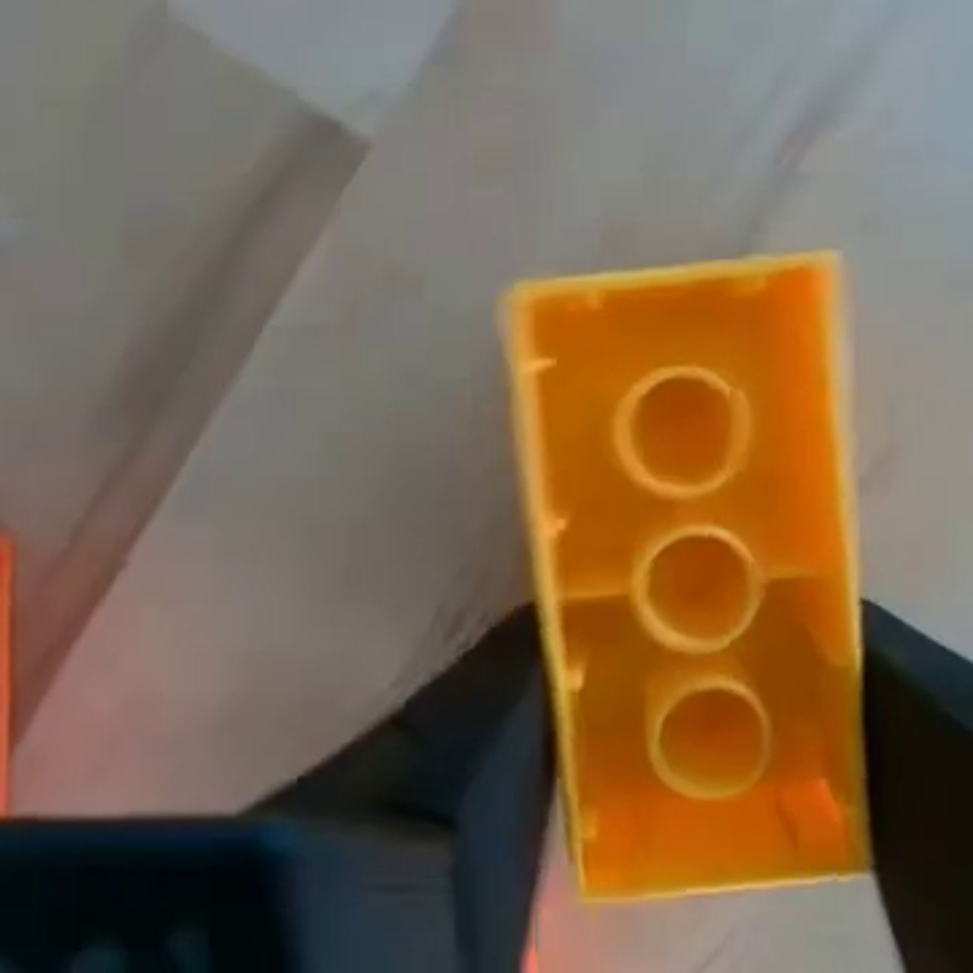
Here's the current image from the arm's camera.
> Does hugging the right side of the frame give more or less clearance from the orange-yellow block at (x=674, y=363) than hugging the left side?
less
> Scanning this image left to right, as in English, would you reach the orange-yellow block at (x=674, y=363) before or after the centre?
after
